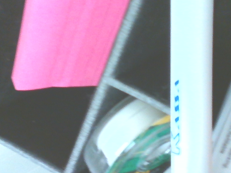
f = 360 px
Of the surface at 123,130 and the surface at 26,140, which has the smaller depth?
Going with the surface at 123,130.
distance from the surface at 26,140 to the surface at 108,151?
Looks like 6.8 centimeters.
dist the surface at 123,130 to the surface at 100,83?
Around 2.8 centimeters.
Estimate the camera's range to the surface at 117,170.
It's 20.4 centimeters away.
